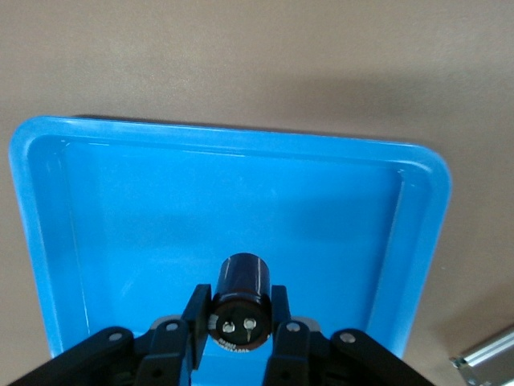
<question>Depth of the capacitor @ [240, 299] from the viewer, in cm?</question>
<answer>13.8</answer>
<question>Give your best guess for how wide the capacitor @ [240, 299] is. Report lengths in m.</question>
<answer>0.027</answer>
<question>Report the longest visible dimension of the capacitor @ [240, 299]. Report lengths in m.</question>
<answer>0.053</answer>
